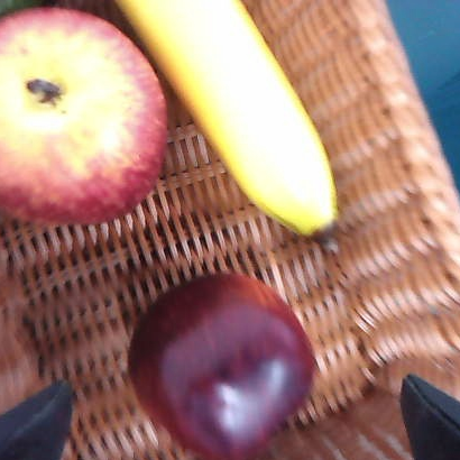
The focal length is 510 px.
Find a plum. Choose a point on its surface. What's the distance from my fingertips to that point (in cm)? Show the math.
Where the fingertips would meet: at (242, 392), depth ≈ 12.3 cm
Plum: at (222, 365), depth ≈ 15.3 cm
Ahead = object depth - fingertip depth = 15.3 - 12.3 = 3.0 cm
Right of the fingertips ≈ -0.6 cm
Down from the fingertips ≈ -0.1 cm
Total distance = √(ahead² + right² + down²) = √(3.0² + (-0.6)² + (-0.1)²) = 3.1 cm
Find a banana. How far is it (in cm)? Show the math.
Position in the image: (241, 111)
Opposite edges: (201, 128), (284, 73)
Span in pixels = √((284 - 201)² + (128 - 73)²) = 100 px
Physical span ≈ 3.8 cm
Depth = focal length · physical span / span in pixels = 510 · 3.8 / 100 = 19.4 cm
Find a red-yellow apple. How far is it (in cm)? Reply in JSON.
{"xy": [55, 111], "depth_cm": 14.9}
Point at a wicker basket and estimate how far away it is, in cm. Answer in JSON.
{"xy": [408, 281], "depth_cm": 19.2}
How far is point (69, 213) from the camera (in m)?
0.164
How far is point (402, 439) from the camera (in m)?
0.193
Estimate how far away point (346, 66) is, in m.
0.190
